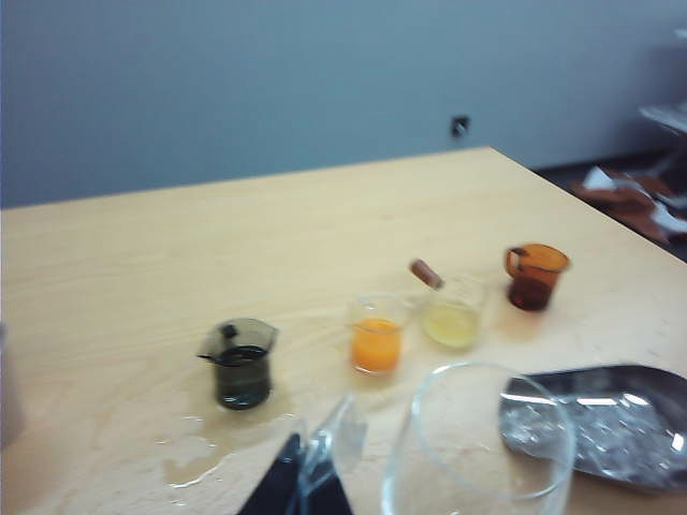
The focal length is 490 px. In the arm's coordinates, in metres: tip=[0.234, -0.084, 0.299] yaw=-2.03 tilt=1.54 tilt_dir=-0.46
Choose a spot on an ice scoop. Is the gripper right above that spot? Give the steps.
Ice scoop: at (601, 424)
Going straight down, the gripper lands: below the image
Error right in the image ≈ 0.211 m
Error up in the image ≈ 0.216 m
Image right, in the arm's axes = (cos(yaw), sin(yaw)) = (cos(-2.03), sin(-2.03)) = (-0.443, -0.896)
Image up, in the arm's axes = (-sin(yaw), cos(yaw)) = (0.896, -0.443)
Move = error right * image right + error up * image up = 0.211 * (-0.443, -0.896) + 0.216 * (0.896, -0.443) = (0.100, -0.285) m
Target = tip + move = (0.234, -0.084) + (0.100, -0.285) = (0.334, -0.369) m
Length of the move = sqrt(0.100^2 + (-0.285)^2) = 0.302 m
Lined up (within 0.02 m)? 0.302 >= 0.02, so no
